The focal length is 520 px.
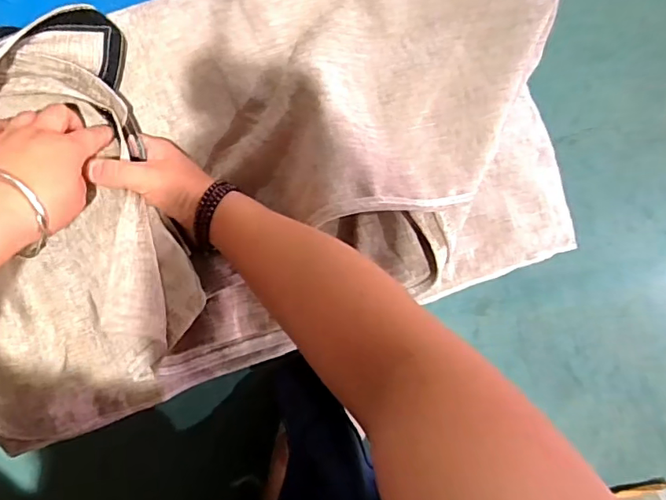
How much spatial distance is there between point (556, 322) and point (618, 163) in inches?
8.26

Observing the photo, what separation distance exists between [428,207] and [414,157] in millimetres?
43

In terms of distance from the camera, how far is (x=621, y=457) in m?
0.690

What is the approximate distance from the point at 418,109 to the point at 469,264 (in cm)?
15.7

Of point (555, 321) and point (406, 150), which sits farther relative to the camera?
point (555, 321)

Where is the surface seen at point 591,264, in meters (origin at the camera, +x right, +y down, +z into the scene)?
(0.314, 0.016, 0.697)

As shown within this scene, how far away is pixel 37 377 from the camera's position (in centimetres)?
41.6

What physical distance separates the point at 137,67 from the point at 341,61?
7.05 inches

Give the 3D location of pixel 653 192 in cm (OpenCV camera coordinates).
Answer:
(37.6, -7.0, 67.8)

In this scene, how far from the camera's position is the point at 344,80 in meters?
0.438

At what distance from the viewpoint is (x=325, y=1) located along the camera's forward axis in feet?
1.553

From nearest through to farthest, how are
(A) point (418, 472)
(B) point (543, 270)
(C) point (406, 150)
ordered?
(A) point (418, 472), (C) point (406, 150), (B) point (543, 270)

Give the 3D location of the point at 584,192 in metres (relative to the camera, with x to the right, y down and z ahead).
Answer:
(0.311, -0.074, 0.704)

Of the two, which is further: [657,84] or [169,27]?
[657,84]

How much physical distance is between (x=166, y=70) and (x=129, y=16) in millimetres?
61

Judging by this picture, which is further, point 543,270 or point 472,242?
point 543,270

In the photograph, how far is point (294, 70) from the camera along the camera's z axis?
1.422 ft

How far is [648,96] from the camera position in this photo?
71.6 centimetres

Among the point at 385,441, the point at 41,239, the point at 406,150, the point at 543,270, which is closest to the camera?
the point at 385,441

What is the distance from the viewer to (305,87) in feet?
1.391

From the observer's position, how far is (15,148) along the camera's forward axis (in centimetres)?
33.4

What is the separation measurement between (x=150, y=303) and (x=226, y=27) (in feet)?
0.807

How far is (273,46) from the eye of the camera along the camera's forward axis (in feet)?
1.498
